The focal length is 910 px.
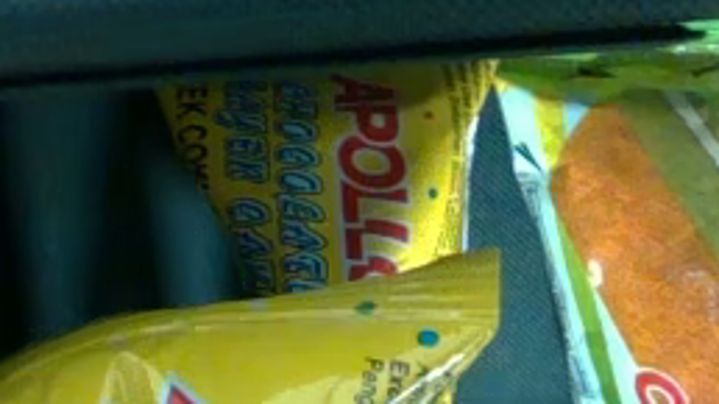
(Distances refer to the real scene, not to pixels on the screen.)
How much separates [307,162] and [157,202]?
25mm

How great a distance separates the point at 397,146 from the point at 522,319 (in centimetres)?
5.2

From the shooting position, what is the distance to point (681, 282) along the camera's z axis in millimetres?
131

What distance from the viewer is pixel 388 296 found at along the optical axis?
88 mm

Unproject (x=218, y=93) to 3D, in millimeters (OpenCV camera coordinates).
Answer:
(-20, -15, 127)

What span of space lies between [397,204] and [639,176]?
0.115 ft

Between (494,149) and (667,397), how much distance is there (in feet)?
0.154

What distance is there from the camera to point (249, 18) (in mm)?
69

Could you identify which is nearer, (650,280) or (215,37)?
(215,37)

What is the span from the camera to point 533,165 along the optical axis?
0.473ft

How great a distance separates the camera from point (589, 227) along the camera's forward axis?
13.8 cm

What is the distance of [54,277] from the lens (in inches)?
5.62

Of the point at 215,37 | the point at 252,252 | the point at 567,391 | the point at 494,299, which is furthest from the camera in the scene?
the point at 567,391

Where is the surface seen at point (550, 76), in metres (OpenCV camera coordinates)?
(0.028, -0.019, 0.142)

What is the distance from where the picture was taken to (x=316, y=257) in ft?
0.409

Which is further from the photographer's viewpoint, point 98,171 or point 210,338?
point 98,171

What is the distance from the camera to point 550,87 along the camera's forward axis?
0.142 meters

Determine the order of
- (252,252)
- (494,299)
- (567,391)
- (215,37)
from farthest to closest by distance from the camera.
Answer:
(567,391) → (252,252) → (494,299) → (215,37)

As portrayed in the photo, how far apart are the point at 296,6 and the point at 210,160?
2.39 inches

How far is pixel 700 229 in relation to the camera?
13.1 cm

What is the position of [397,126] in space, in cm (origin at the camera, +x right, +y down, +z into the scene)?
(0.5, -1.0, 12.7)

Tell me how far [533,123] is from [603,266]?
0.076 feet
